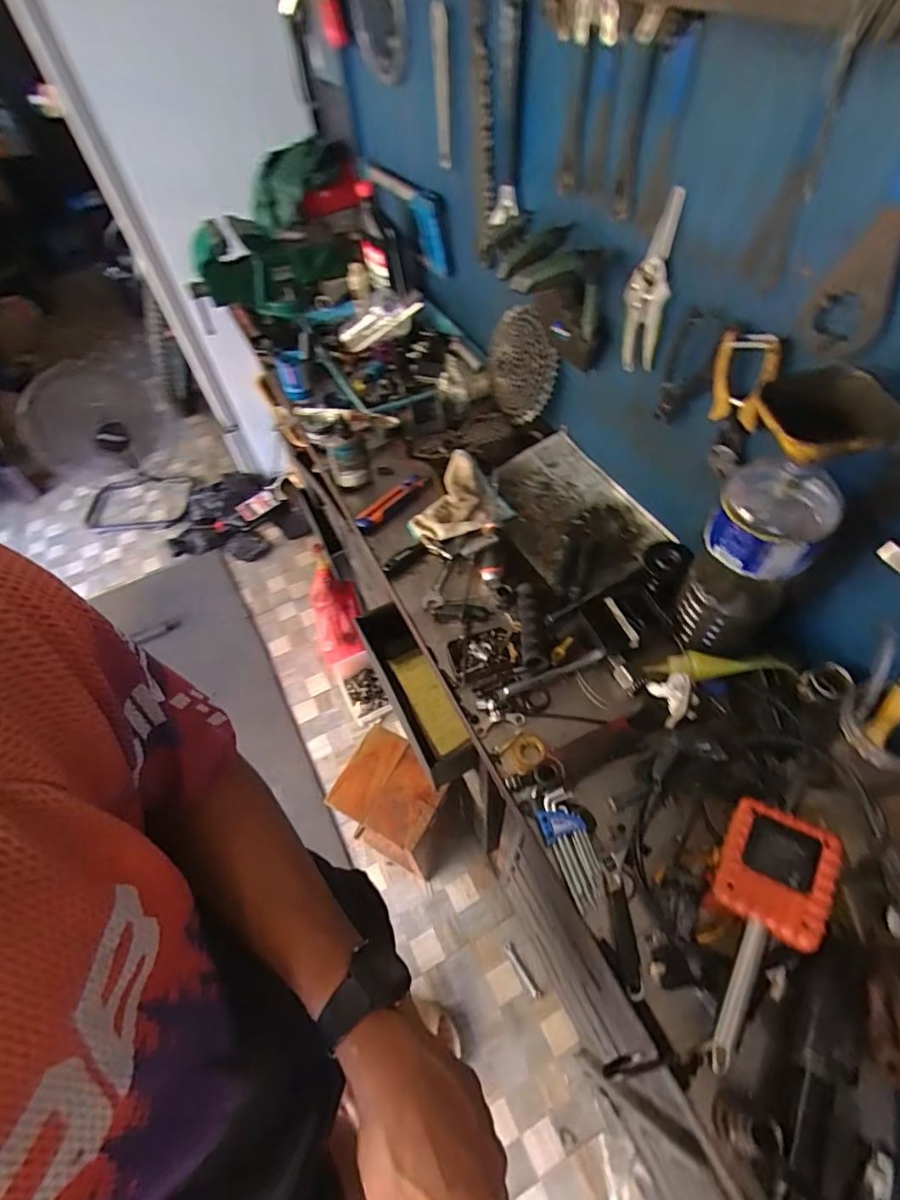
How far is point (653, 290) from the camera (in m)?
0.612
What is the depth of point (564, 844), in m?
0.541
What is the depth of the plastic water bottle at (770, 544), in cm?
59.1
